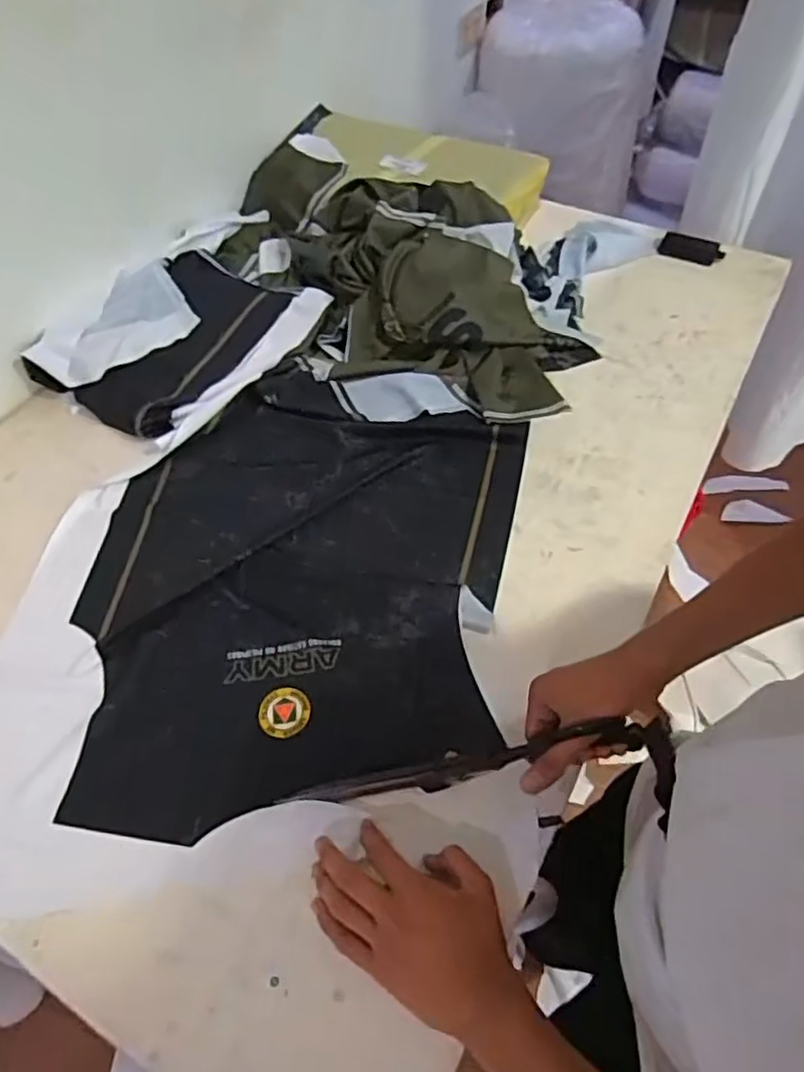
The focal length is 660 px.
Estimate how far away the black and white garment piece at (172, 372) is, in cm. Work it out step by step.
Opposite edges: (22, 362), (330, 300)
Physical size ≈ 41.6 cm
Size in pixels = √((330 − 22)² + (362 − 300)²) = 314 px
Distance from the camera = focal length × physical size ÷ size in pixels = 660 × 41.6 ÷ 314 = 87.4 cm
